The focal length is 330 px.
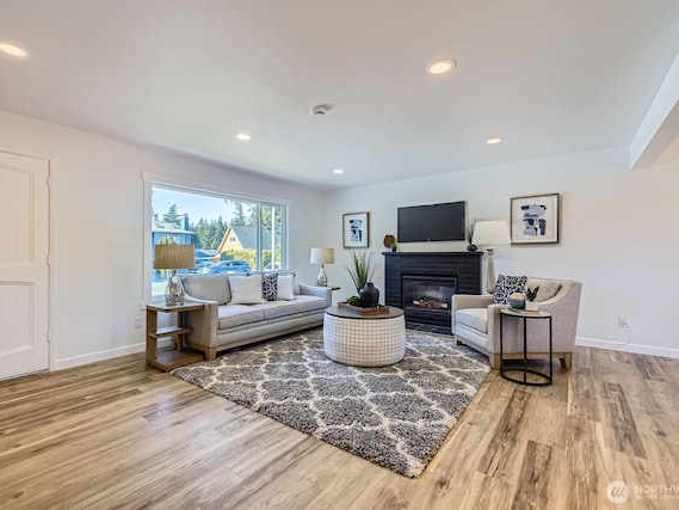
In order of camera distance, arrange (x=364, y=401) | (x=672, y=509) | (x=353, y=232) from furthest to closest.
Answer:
(x=353, y=232), (x=364, y=401), (x=672, y=509)

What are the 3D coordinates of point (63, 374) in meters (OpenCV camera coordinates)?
(-2.52, 1.09, 3.01)

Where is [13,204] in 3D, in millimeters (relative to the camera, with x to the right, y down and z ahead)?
(-2848, -438, 2876)

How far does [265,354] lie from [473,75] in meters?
3.13

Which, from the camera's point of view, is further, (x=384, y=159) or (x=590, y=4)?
(x=384, y=159)

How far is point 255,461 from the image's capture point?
1780mm

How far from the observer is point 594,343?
393cm

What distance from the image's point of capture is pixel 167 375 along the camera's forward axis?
119 inches

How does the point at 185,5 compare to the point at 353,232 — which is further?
the point at 353,232

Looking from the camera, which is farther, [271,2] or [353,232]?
[353,232]

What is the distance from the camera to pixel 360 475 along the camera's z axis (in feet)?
5.48

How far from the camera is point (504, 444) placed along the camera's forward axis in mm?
1936

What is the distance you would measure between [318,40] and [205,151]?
2480 mm

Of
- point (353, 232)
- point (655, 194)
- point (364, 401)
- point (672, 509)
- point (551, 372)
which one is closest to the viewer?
point (672, 509)

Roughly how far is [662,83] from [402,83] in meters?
1.79

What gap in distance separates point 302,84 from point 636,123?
307 cm

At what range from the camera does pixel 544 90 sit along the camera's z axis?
2444mm

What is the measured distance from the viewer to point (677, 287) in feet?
11.6

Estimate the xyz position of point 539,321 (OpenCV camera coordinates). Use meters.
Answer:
(1.90, 0.63, 3.16)

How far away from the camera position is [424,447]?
73.9 inches

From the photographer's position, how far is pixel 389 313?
11.1 feet

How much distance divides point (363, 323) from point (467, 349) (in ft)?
4.66

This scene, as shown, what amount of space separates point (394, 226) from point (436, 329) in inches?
69.5
